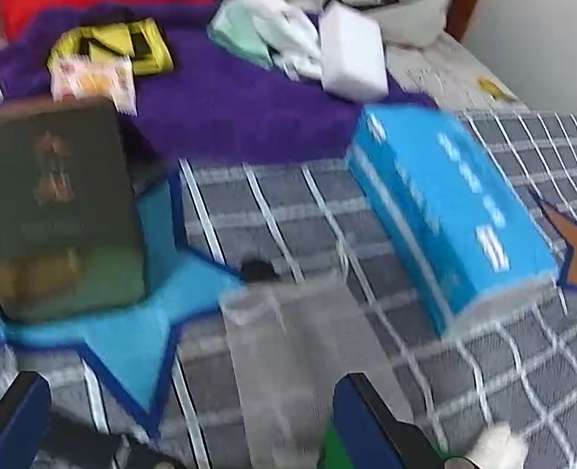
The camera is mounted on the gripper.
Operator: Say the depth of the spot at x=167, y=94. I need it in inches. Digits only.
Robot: 13.2
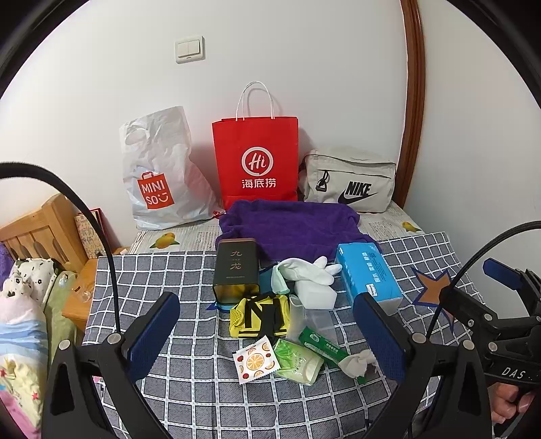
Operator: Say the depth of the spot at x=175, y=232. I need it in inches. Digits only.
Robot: 22.0
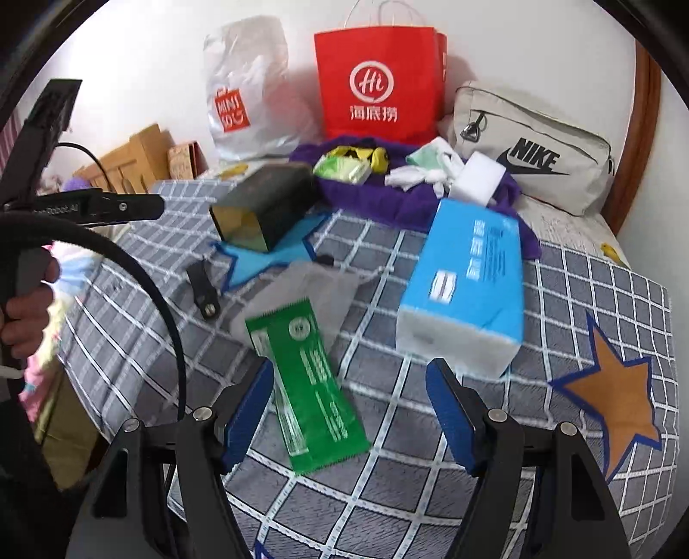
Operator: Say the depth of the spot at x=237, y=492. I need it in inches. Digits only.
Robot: 5.1
